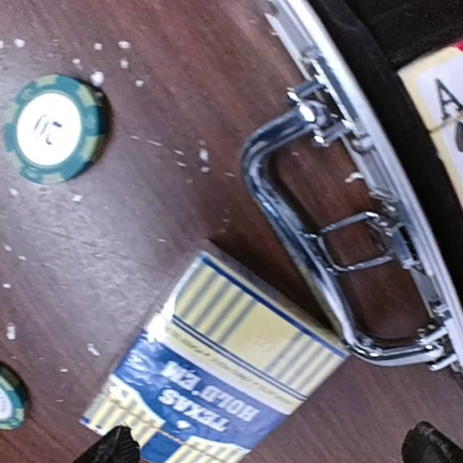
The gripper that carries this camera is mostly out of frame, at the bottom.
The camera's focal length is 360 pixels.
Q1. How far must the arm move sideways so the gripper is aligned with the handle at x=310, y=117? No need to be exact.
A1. Right 1 cm.

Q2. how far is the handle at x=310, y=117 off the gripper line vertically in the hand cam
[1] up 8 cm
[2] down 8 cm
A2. [1]

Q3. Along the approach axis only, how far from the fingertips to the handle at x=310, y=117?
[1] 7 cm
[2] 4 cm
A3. [2]

